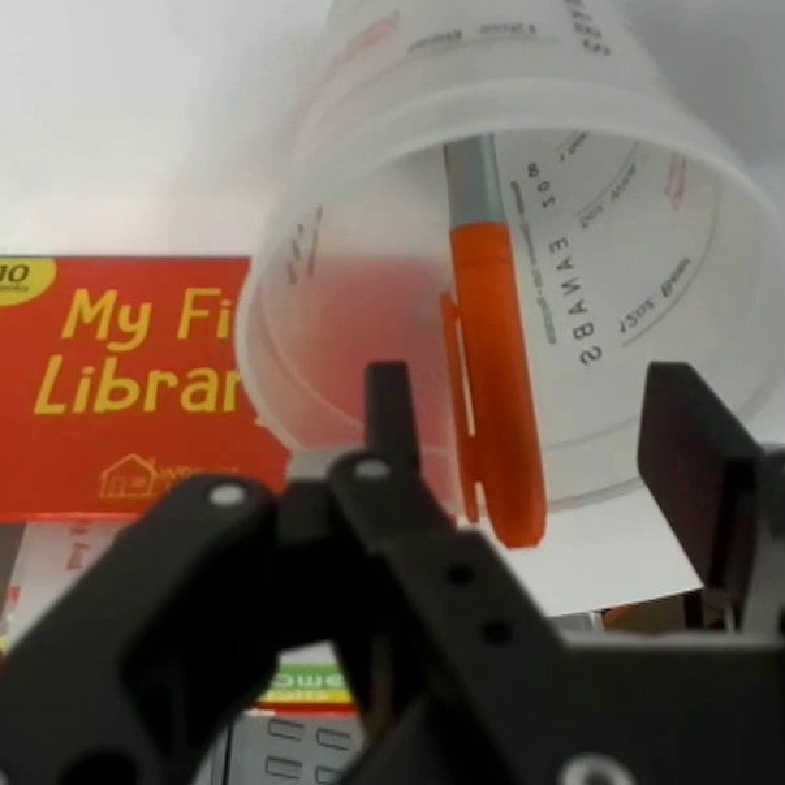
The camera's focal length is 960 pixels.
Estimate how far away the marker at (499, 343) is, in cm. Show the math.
True size ≈ 1.3 cm
Edges: (456, 349), (524, 340)
Apparent size = √((524 - 456)² + (349 - 340)²) = 69 px
Distance = focal length · true size / apparent size = 960 · 1.3 / 69 = 18.1 cm
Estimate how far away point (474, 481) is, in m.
0.186
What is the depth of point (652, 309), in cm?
19.7
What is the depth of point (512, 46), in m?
0.156
